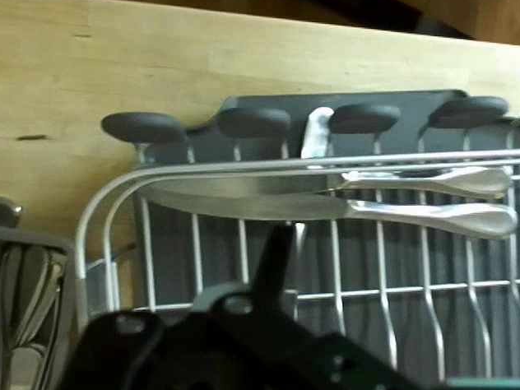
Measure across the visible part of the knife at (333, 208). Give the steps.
Actual size ≈ 24.3 cm
Edge pixels: (151, 193), (516, 223)
Apparent size = sqrt((516 - 151)^2 + (223 - 193)^2) = 366 px
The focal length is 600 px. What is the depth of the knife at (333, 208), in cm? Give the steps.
Depth = focal length * actual size / apparent size = 600 * 24.3 / 366 = 39.8 cm
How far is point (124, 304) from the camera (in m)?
0.447
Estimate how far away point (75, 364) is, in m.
0.097
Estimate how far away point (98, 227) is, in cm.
44.1
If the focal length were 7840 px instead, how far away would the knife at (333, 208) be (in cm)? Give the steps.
Depth = focal length * actual size / apparent size = 7840 * 24.3 / 366 = 520.5 cm
